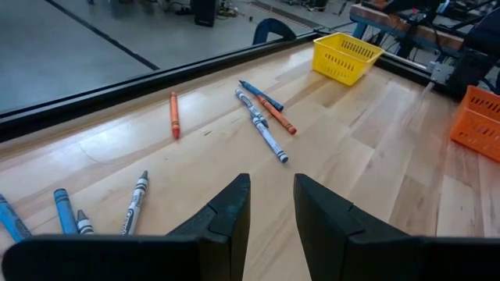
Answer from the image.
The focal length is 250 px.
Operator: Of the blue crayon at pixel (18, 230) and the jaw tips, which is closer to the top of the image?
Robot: the jaw tips
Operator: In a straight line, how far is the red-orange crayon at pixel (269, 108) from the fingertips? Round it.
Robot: 26 cm
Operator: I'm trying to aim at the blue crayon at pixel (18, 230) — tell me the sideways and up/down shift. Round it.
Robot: left: 17 cm, then down: 6 cm
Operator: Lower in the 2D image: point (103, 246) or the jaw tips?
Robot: point (103, 246)
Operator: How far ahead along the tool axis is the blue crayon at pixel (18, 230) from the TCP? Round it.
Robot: 4 cm
